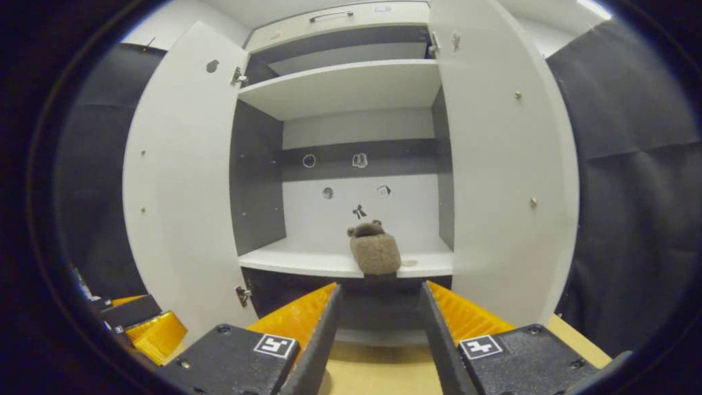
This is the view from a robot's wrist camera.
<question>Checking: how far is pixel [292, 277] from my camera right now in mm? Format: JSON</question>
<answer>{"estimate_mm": 690}</answer>
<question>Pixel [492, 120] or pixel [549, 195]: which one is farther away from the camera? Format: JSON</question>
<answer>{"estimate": "pixel [492, 120]"}</answer>
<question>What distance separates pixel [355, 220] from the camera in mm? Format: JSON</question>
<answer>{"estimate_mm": 663}</answer>
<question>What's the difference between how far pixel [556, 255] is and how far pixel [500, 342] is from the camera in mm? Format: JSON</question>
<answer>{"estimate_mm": 34}</answer>
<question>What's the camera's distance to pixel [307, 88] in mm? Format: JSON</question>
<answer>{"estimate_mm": 469}</answer>
